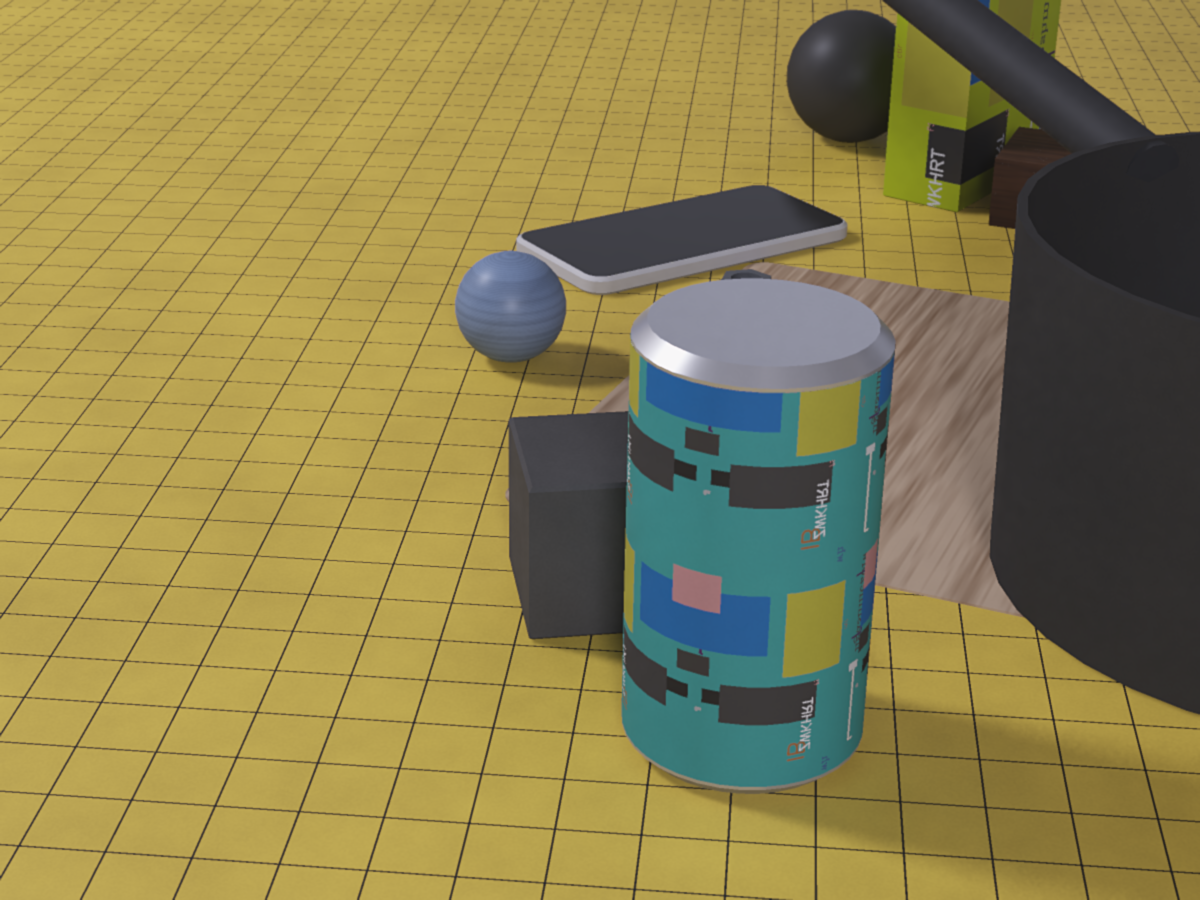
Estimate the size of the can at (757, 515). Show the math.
True size ≈ 13.4 cm
Endpoints: (750, 793), (764, 279)
Size in pixels = √((764 - 750)² + (793 - 279)²) = 514 px
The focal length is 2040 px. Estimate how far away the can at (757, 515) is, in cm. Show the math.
Distance from the camera = focal length · true size / size in pixels = 2040 · 13.4 / 514 = 53.2 cm
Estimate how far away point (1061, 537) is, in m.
0.59
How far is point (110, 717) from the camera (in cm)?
56.4
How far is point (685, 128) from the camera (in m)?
1.07
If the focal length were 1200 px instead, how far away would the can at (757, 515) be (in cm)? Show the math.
Distance from the camera = focal length · true size / size in pixels = 1200 · 13.4 / 514 = 31.3 cm
